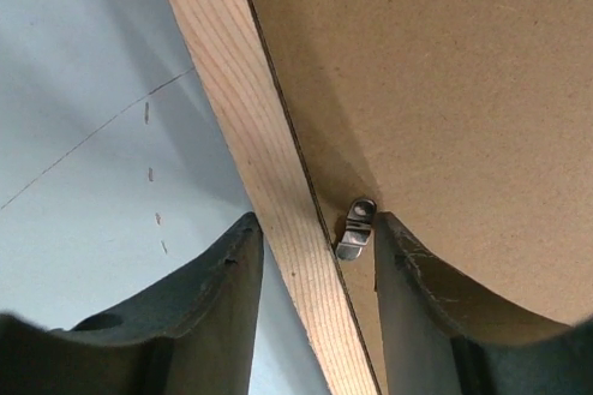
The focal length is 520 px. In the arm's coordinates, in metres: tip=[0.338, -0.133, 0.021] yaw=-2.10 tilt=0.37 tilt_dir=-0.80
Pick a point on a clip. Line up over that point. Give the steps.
Clip: at (358, 227)
Spot straight below the gripper: (317, 224)
Offset right in the picture ≈ 0.012 m
Offset up in the picture ≈ -0.005 m
Picture right, in the arm's axes = (cos(yaw), sin(yaw)) = (cos(-2.10), sin(-2.10)) = (-0.505, -0.863)
Picture up, in the arm's axes = (-sin(yaw), cos(yaw)) = (0.863, -0.505)
Move = offset right · picture right + offset up · picture up = 0.012 · (-0.505, -0.863) + (-0.005) · (0.863, -0.505) = (-0.010, -0.008) m
New position = tip + move = (0.338, -0.133) + (-0.010, -0.008) = (0.328, -0.141) m
Length of the move = √((-0.010)² + (-0.008)²) = 0.013 m
Lined up already (within 0.02 m)? 0.013 < 0.02, so yes
